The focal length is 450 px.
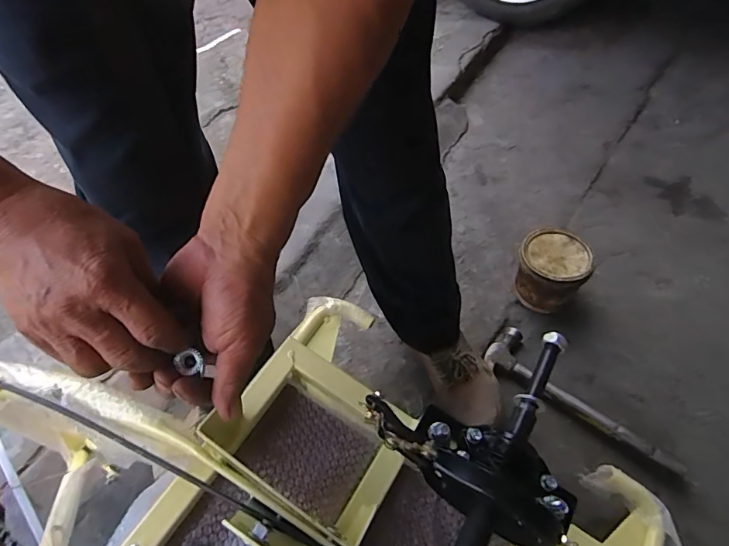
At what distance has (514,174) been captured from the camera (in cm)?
110.5

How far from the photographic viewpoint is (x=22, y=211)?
0.256 metres

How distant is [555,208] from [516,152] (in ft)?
0.728

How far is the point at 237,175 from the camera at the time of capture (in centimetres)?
28.9

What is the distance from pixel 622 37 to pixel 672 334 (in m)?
0.916

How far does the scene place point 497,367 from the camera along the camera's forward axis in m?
0.778

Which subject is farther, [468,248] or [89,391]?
[468,248]

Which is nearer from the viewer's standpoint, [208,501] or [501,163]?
[208,501]

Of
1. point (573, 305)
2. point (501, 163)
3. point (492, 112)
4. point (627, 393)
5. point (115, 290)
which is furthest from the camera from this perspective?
point (492, 112)

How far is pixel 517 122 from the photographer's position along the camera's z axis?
1228 millimetres

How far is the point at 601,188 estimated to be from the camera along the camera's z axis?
1061 mm

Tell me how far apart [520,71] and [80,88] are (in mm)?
1267

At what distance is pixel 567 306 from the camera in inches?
33.08

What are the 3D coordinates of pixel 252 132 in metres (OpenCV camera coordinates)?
(-0.069, -0.087, 0.277)

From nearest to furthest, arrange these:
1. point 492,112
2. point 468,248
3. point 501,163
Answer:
point 468,248 → point 501,163 → point 492,112

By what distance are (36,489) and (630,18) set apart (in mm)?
1688

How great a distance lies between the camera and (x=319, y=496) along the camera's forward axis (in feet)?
1.386

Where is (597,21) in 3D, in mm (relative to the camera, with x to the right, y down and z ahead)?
(667, -721, 1290)

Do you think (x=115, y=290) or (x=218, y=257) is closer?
(x=115, y=290)

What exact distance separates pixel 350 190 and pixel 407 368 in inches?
14.81

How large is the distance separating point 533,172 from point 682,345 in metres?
0.512

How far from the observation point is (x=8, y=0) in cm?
34.0

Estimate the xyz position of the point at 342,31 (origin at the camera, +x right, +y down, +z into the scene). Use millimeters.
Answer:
(-12, -128, 239)
